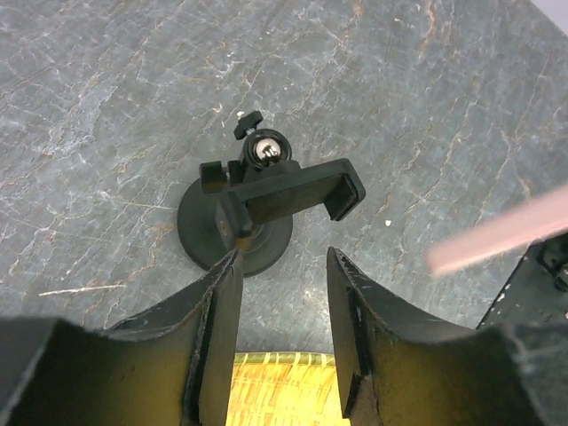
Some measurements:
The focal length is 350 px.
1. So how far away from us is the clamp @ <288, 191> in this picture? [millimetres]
166 mm, roughly.
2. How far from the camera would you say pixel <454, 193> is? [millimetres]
The depth is 420 mm.
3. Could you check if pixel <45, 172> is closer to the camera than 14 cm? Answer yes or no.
no
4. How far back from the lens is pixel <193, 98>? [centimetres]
I'd estimate 37.5 cm.
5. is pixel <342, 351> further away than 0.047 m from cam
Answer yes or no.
yes
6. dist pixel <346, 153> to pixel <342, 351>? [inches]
Roughly 12.7 in.
